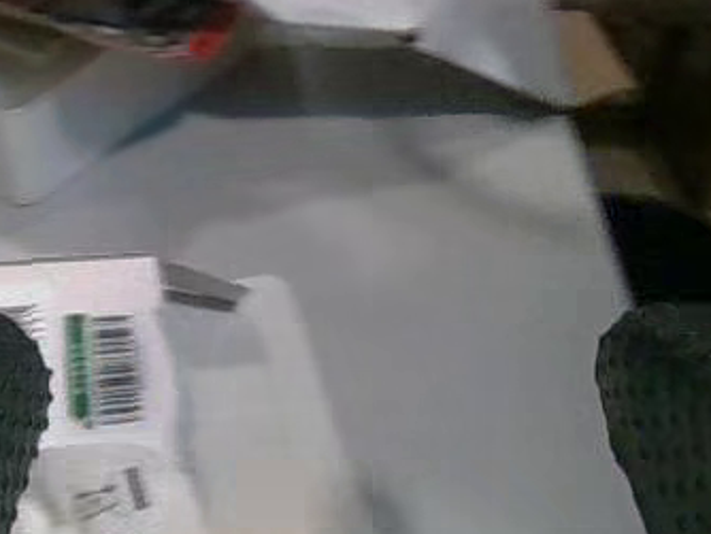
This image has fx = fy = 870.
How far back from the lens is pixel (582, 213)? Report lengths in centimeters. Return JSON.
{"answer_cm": 26.3}
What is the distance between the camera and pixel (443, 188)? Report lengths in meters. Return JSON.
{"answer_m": 0.265}
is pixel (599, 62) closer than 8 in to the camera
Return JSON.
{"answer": false}
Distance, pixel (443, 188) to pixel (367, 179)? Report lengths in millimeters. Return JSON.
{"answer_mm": 23}
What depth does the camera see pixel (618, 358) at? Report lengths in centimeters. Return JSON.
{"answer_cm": 10.2}
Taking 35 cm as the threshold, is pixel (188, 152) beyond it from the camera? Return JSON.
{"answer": false}
